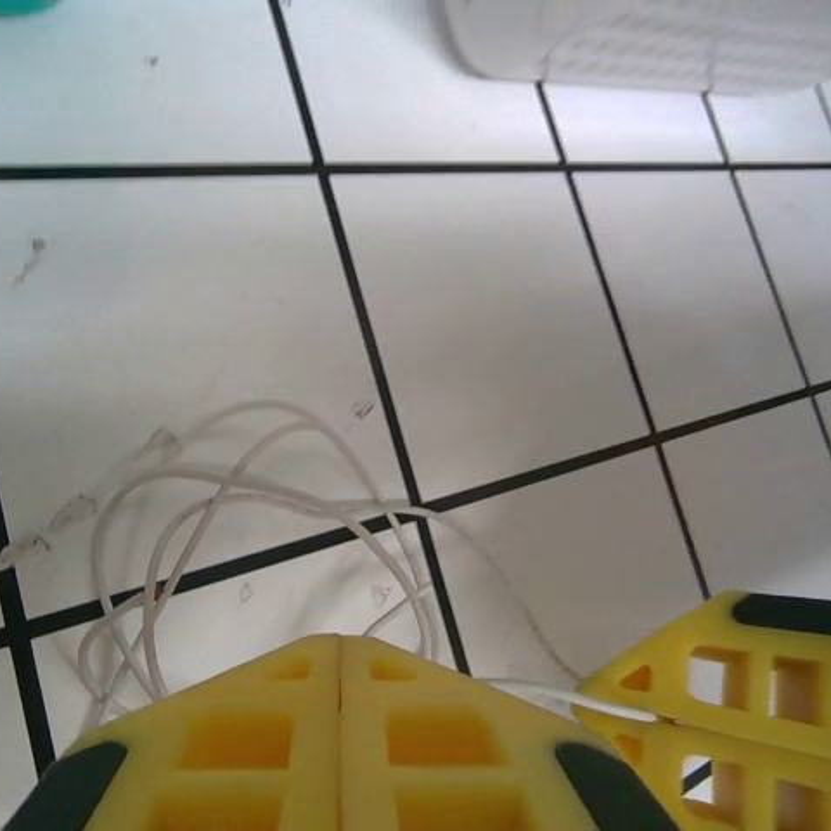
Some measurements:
I need to line up with the white basket at (674, 44). How far sideways?
[1] right 11 centimeters
[2] left 11 centimeters
Answer: 1
What's the along-axis gap between the gripper tips and the white basket at (674, 44)?
[1] 38 centimeters
[2] 18 centimeters
Answer: 2
